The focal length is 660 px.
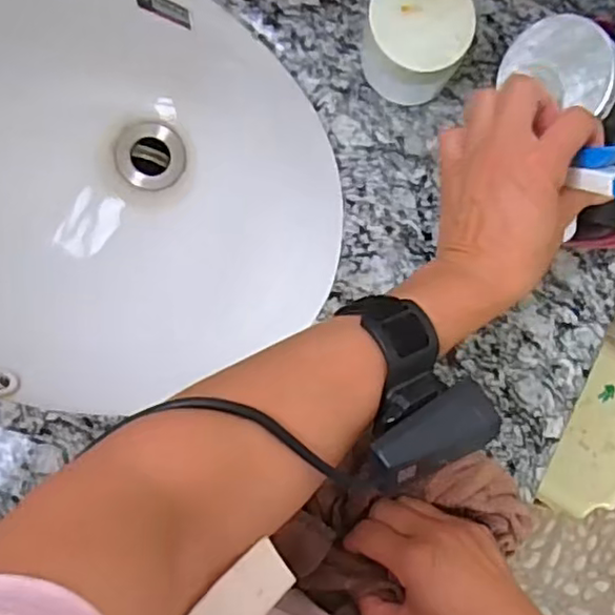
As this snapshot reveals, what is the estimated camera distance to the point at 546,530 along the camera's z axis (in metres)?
1.268

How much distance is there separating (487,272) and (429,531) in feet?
0.529

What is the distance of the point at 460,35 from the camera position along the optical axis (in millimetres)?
418

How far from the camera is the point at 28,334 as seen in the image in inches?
24.17

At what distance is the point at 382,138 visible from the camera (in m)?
0.473

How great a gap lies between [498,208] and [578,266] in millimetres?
148

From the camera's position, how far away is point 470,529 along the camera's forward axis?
1.322 feet

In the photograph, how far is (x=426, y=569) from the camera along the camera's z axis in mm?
374

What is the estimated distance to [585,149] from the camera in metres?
0.369

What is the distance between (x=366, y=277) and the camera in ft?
1.528

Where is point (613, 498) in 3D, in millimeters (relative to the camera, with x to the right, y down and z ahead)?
(522, 326, 1046)

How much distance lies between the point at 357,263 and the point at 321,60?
14.2 cm

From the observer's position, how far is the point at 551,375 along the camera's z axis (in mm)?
464

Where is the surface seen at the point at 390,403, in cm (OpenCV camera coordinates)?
(4.3, 4.9, 32.9)

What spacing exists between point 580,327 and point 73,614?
39.2cm

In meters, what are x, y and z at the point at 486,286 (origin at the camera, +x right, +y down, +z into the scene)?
(0.100, -0.011, 0.356)
